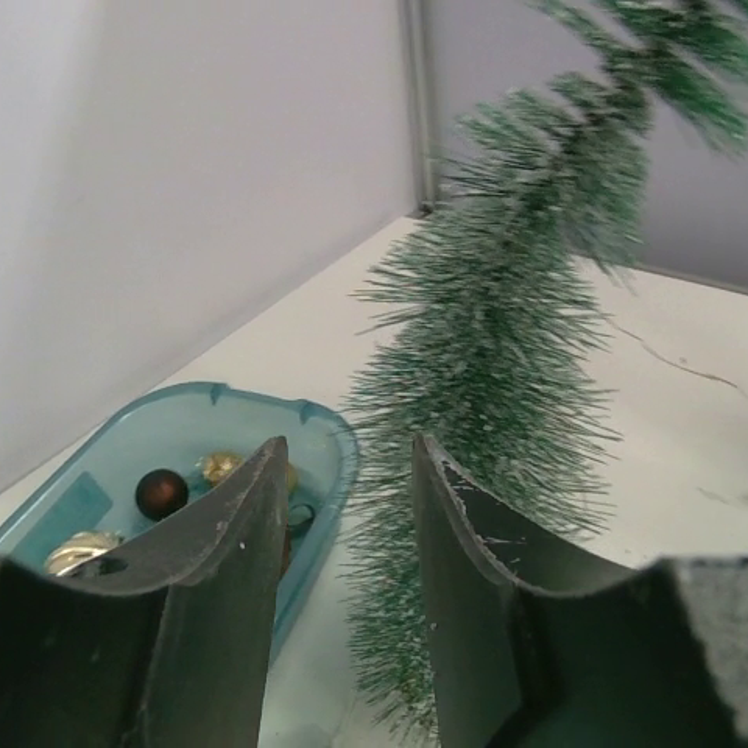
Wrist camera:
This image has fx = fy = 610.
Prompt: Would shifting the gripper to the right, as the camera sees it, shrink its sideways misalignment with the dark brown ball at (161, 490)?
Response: no

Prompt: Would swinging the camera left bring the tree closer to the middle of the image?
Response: no

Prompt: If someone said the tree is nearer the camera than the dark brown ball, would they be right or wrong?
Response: right

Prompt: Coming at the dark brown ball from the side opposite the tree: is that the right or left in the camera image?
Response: left

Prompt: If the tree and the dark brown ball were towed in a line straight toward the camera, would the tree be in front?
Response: yes

